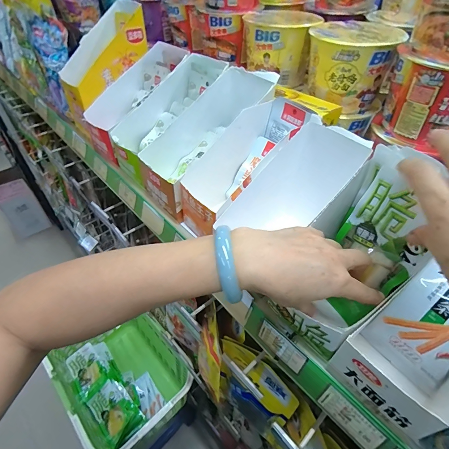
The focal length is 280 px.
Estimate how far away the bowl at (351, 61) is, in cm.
47.8
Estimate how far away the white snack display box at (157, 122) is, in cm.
49.6
